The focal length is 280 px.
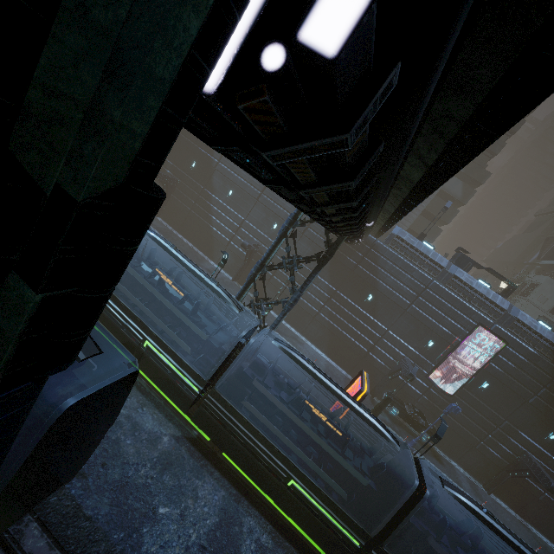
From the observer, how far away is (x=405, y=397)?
26.2 metres

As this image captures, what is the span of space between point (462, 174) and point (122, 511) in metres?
44.5

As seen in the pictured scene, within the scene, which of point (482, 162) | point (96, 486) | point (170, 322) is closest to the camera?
point (96, 486)

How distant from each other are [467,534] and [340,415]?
6.40 metres

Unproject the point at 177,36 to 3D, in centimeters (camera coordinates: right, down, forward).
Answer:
(-38, -91, 105)

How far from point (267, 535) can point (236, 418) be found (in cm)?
486

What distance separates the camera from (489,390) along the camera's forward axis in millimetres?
24125

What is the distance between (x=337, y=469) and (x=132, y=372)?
10.6 m

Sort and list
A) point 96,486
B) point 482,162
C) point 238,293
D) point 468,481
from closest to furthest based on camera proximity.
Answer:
point 96,486 < point 238,293 < point 468,481 < point 482,162

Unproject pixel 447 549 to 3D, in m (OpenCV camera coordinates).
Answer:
(6.27, 10.04, 10.22)

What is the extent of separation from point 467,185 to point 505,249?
29.4m

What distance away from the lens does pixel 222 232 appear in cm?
3000

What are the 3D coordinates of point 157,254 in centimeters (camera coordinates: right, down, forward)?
(-1027, -190, 2389)

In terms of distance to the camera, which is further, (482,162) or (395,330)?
(482,162)

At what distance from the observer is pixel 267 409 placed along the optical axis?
13.1m

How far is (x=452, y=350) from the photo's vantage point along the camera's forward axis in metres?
24.1

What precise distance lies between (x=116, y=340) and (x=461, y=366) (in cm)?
2707

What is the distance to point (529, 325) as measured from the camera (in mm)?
23203

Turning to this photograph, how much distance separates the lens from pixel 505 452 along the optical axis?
78.6 ft

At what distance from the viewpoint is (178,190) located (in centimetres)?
3117

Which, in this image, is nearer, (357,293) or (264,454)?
(264,454)

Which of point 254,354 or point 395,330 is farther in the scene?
point 395,330

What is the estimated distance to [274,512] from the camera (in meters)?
12.1
